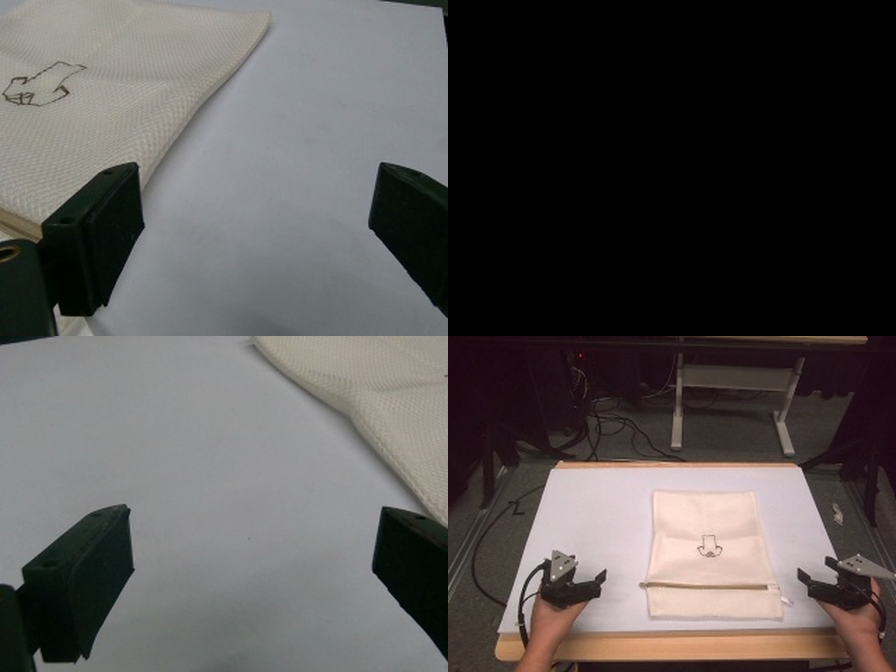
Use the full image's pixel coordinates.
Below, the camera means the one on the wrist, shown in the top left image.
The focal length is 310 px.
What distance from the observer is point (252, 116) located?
9.12 inches

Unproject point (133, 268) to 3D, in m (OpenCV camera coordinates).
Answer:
(-0.046, 0.052, 0.157)

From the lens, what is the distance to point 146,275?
0.155 m

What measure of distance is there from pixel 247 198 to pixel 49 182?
121mm

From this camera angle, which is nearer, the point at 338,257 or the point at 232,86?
the point at 338,257

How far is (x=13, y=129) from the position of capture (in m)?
0.224

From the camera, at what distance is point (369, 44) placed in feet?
0.986

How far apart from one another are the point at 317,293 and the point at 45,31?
359mm

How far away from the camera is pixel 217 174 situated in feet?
0.643

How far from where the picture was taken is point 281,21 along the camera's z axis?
1.097 feet

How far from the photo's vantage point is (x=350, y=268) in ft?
0.508

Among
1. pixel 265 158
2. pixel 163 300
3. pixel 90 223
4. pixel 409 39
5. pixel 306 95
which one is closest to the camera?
pixel 90 223

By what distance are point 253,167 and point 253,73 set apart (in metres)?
0.110

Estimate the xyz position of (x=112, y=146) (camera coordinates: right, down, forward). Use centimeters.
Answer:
(-7.7, -1.5, 21.2)

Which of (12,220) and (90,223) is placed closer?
(90,223)

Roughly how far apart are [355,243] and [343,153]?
68mm

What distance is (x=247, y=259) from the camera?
6.26 inches
